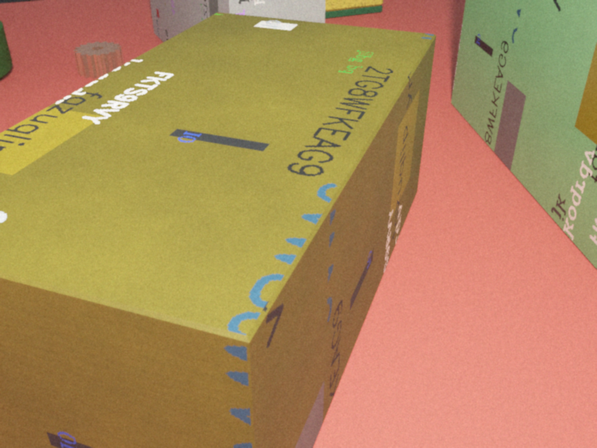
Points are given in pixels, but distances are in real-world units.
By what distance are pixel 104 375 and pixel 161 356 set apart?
0.059ft

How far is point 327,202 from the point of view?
148 millimetres

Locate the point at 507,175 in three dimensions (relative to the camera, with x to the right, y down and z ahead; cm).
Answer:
(10.6, -2.4, 31.9)

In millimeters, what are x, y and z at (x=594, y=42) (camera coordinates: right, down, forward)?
(114, -70, 243)

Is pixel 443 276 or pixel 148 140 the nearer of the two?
pixel 148 140

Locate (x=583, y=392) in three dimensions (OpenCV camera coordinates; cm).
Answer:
(9.0, 5.3, 19.9)

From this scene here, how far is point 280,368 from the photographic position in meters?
0.13

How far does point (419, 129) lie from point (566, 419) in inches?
5.13

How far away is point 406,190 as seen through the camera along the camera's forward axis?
0.27m

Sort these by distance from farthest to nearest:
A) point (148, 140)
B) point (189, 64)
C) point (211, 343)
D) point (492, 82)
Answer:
point (492, 82) → point (189, 64) → point (148, 140) → point (211, 343)

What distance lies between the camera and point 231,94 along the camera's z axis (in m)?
0.20

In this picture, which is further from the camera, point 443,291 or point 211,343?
point 443,291

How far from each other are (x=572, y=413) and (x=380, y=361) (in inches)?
2.36

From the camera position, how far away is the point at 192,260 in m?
0.13

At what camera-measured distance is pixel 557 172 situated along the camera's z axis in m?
0.28

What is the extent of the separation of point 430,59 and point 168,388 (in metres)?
0.19

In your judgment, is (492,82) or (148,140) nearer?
(148,140)

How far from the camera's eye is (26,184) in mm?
155

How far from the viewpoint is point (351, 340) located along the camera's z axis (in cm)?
20.7

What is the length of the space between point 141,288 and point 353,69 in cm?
13.4

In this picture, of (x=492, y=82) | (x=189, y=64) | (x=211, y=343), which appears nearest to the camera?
(x=211, y=343)

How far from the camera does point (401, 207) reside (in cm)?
26.0

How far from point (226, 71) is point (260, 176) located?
7.9 cm
